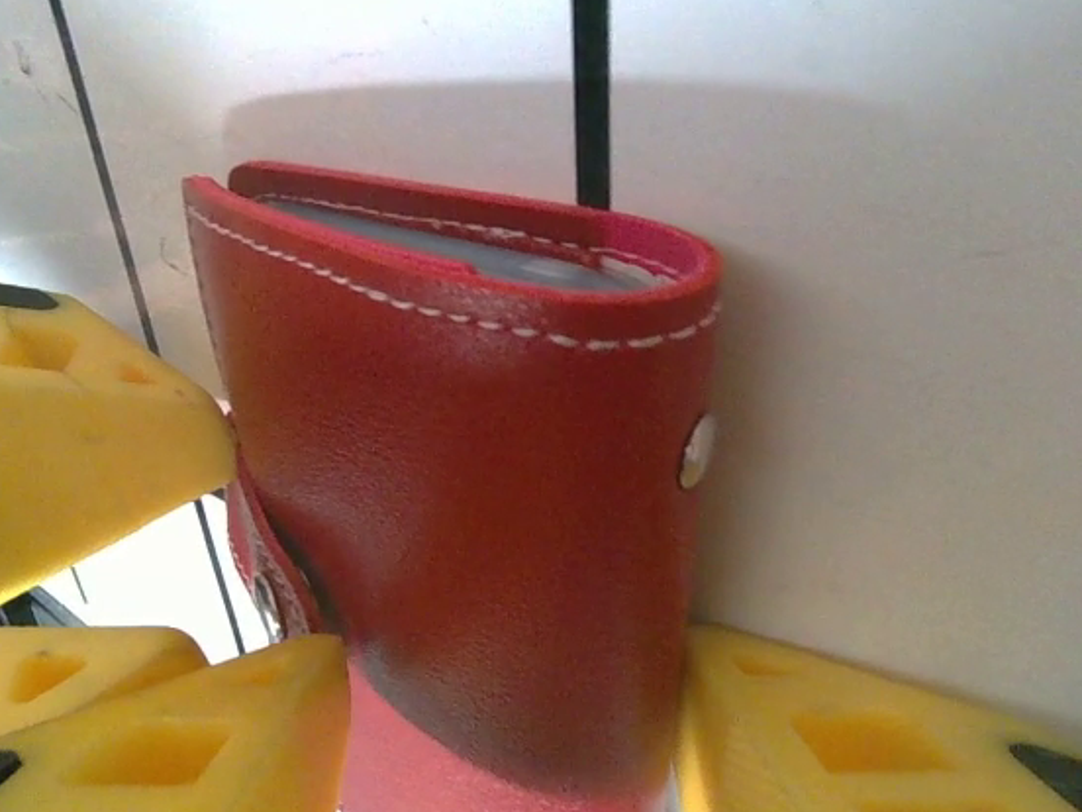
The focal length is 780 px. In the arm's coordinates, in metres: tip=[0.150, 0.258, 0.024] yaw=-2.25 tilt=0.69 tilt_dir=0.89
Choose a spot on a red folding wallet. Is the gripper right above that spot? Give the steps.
Red folding wallet: at (477, 444)
Spot straight below the gripper: (504, 670)
Offset right in the image ≈ 0.005 m (measured in the arm's xy plane; from this camera angle, the point appears left of the landing spot)
Offset up in the image ≈ 0.038 m
Image right, in the arm's axes = (cos(yaw), sin(yaw)) = (cos(-2.25), sin(-2.25)) = (-0.628, -0.778)
Image up, in the arm's axes = (-sin(yaw), cos(yaw)) = (0.778, -0.628)
Move = offset right × image right + offset up × image up = 0.005 × (-0.628, -0.778) + 0.038 × (0.778, -0.628) = (0.026, -0.028) m
Target = tip + move = (0.150, 0.258) + (0.026, -0.028) = (0.176, 0.230) m
Distance to move = √(0.026² + (-0.028)²) = 0.038 m
Lined up (within 0.02 m)? 0.038 ≥ 0.02, so no
